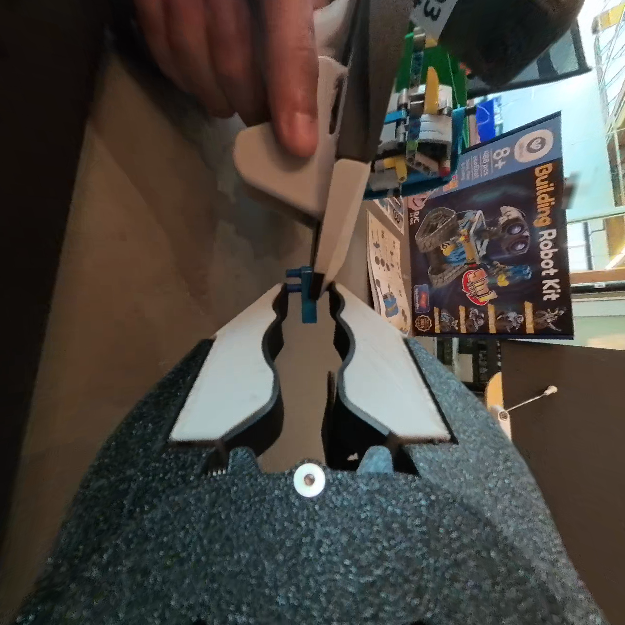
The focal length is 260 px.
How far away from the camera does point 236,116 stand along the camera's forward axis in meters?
0.183

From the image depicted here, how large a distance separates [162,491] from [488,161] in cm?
57.1

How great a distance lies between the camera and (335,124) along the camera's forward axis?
11.7 cm

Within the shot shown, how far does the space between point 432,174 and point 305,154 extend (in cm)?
15.2

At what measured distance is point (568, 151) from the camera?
332.8 cm

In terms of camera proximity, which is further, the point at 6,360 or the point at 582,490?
the point at 582,490

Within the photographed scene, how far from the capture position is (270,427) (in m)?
0.073

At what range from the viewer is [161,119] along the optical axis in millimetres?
142

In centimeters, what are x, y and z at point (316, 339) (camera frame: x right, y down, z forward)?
(0.4, 2.6, 24.9)

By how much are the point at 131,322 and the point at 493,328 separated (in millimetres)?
488

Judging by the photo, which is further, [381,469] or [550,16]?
[550,16]

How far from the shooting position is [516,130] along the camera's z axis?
0.408 m

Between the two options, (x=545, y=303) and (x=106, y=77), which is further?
(x=545, y=303)

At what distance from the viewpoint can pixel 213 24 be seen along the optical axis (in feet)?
0.353

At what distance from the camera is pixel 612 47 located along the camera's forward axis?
131.45 inches

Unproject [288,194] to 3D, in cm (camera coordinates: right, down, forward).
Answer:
(-1.1, -5.3, 11.8)

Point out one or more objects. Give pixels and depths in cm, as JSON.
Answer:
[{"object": "partly built model", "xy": [416, 142], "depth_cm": 18.8}, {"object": "leaflet", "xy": [385, 263], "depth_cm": 39.3}, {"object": "kit box", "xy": [490, 236], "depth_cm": 43.0}]

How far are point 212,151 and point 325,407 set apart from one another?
226 mm
